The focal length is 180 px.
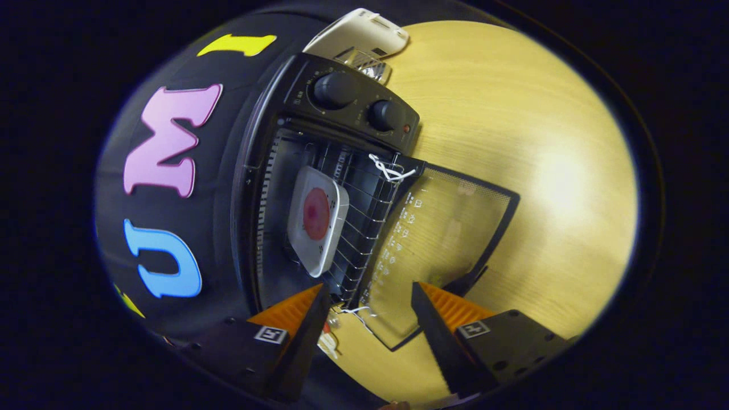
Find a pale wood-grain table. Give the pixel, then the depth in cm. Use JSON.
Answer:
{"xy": [512, 142], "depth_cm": 14.4}

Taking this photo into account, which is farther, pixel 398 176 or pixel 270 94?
pixel 398 176

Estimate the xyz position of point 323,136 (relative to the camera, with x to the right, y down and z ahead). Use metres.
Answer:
(-0.038, -0.066, 0.137)

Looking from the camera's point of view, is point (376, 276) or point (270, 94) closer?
point (270, 94)

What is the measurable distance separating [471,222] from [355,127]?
15.7cm

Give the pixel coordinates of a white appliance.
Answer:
[364, 31]

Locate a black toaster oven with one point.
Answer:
[342,171]

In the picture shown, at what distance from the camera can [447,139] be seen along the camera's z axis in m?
0.193

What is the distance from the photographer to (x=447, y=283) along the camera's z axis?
173 millimetres

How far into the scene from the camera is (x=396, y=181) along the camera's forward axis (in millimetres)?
182

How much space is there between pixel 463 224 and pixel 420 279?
0.087 m

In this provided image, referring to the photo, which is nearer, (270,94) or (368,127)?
(270,94)

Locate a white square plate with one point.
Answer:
(318,219)

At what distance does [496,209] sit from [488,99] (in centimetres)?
16.2

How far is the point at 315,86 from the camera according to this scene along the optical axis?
107mm

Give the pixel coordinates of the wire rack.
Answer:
[364,228]

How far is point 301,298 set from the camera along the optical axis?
0.112m

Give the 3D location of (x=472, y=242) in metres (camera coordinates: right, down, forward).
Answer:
(0.108, 0.042, 0.166)

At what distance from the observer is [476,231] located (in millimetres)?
166

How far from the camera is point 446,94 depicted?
194 millimetres

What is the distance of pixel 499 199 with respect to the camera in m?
0.155

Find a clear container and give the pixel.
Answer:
(368, 62)
